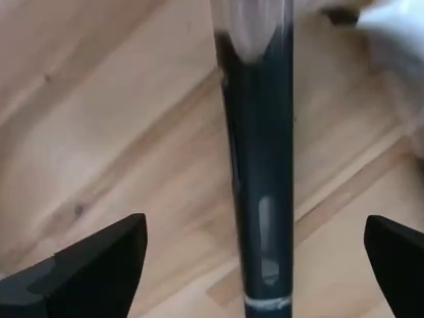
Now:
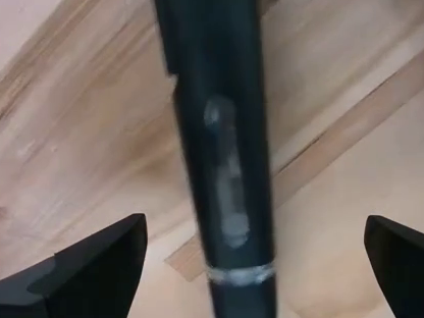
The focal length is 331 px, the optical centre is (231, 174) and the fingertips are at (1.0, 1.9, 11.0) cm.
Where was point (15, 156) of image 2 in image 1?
[105, 220]
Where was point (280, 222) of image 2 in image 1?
[296, 258]
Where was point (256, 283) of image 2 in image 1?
[283, 308]
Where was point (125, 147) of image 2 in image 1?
[186, 213]
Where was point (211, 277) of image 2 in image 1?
[248, 305]
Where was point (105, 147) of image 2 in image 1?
[172, 212]
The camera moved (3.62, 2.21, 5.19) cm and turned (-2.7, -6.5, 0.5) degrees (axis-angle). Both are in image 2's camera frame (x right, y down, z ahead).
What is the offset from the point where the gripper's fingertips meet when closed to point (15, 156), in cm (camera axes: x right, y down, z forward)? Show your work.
Match in image 1: (105, 220)
Lens distortion: small
Corrected for the turn = (105, 220) rotated by (2.7, 6.5, -0.5) degrees = (147, 204)
Shift in x = 147 - 15 = 132 px
Pixels from centre = 147 - 231 = -84 px
Depth = (focal length * move right - pixels from centre * move ahead) / shift = (331 * 3.62 - (-84) * 5.19) / 132 = (1198.22 - (-435.96)) / 132 = 1634.18 / 132 = 12.4 cm
Right of the camera = (x - centre x) * depth / focal length = (15 - 231) * 12.4 / 331 = -8.1 cm
Down from the camera = (y - centre y) * depth / focal length = (156 - 174) * 12.4 / 331 = -0.7 cm
From the fingertips = (right, down, depth) - fingertips = (-8.1, -0.7, 12.4) - (1.0, 1.9, 11.0) = (-9.1, -2.6, 1.4) cm
Between the fingers? no
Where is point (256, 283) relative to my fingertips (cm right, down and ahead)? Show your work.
Match in image 1: (283, 308)
Lens distortion: small
Corrected for the turn = (283, 308) rotated by (2.7, 6.5, -0.5) degrees = (322, 293)
Shift in x = 322 - 256 = 66 px
Pixels from centre = 322 - 231 = 91 px
Depth = (focal length * move right - pixels from centre * move ahead) / shift = (331 * 3.62 - 91 * 5.19) / 66 = (1198.22 - 472.29) / 66 = 725.93 / 66 = 11.0 cm
Right of the camera = (x - centre x) * depth / focal length = (256 - 231) * 11.0 / 331 = 0.8 cm
Down from the camera = (y - centre y) * depth / focal length = (283 - 174) * 11.0 / 331 = 3.6 cm
From the fingertips = (right, down, depth) - fingertips = (0.8, 3.6, 11.0) - (1.0, 1.9, 11.0) = (-0.2, 1.7, 0.0) cm
Between the fingers? maybe
